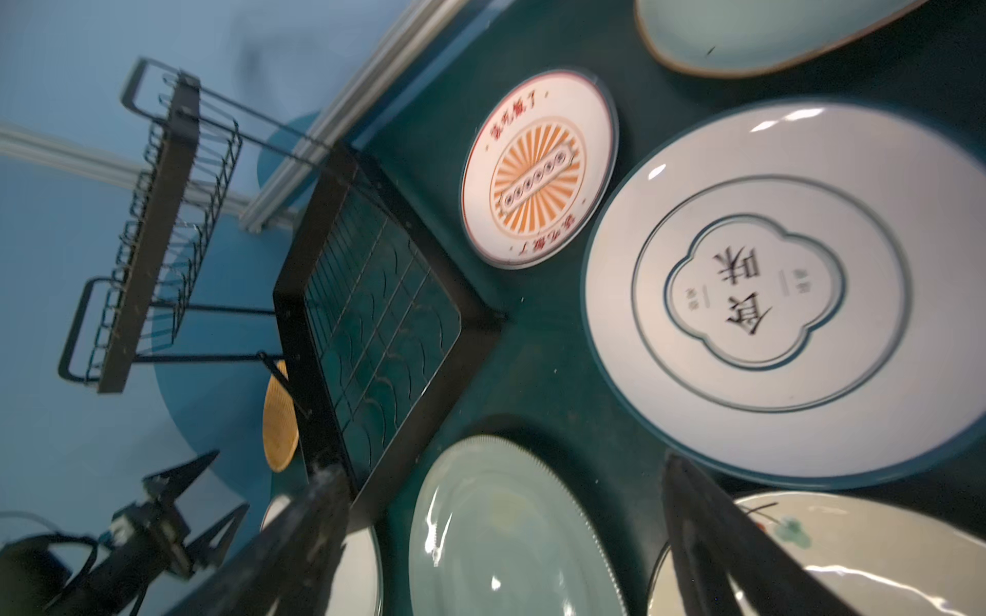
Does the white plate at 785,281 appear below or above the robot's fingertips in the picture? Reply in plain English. In the picture, the white plate at 785,281 is above the robot's fingertips.
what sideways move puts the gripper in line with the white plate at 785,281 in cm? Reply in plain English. 17.0 cm to the right to line up with the white plate at 785,281.
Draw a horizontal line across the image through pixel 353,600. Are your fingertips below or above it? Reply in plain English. In the image, the fingertips are above pixel 353,600.
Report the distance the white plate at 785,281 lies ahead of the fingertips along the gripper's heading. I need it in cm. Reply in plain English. The white plate at 785,281 is 11.6 cm ahead.
